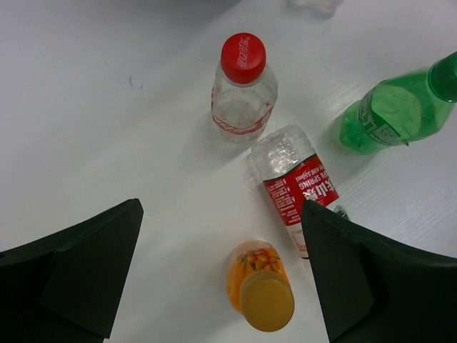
Cropping steadily from the right border, which object starts losing pixels first: the red-label bottle at (296,189) or the green bottle at (393,114)?
=> The green bottle
Which direction, as seen by the camera, would carry the green bottle at (393,114) toward the red-cap bottle at (243,89) rather than away from it: right or left?
=> Left
If you swept your eyes down from the top edge of the picture, which of the red-cap bottle at (243,89) or the orange bottle at (258,287) would you come to first?
=> The red-cap bottle
